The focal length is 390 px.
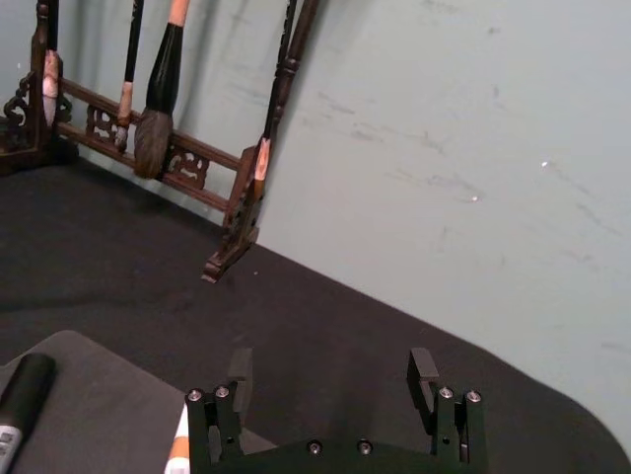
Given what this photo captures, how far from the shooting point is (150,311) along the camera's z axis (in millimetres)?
312

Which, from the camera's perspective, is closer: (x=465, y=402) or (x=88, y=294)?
(x=465, y=402)

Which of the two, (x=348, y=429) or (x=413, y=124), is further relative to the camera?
(x=413, y=124)

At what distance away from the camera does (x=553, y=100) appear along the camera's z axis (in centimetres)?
31.7

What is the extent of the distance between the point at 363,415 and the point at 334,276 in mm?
170

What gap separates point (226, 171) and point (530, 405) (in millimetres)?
383

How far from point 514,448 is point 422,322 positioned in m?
0.141

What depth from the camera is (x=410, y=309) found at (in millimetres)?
423

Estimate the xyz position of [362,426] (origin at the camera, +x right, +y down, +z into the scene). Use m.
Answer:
(0.037, 0.140, 0.286)

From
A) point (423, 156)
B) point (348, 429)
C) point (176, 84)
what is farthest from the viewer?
point (423, 156)

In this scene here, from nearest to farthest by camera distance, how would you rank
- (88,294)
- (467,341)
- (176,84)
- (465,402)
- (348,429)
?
(465,402), (348,429), (88,294), (176,84), (467,341)

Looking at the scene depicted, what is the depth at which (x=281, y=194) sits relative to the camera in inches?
16.63

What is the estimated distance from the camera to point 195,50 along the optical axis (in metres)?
0.396

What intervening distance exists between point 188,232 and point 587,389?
448mm

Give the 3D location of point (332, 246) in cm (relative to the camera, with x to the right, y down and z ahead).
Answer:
(2.2, 1.0, 42.5)

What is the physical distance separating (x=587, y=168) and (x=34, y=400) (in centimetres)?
43.0

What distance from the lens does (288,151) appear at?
1.322 feet

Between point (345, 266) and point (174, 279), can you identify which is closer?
point (174, 279)

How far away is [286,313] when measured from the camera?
1.194 feet

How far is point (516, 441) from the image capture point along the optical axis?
31.9 cm

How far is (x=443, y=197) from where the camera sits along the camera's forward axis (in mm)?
372

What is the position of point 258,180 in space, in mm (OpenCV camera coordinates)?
(-49, -52, 354)

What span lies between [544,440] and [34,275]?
17.52 inches
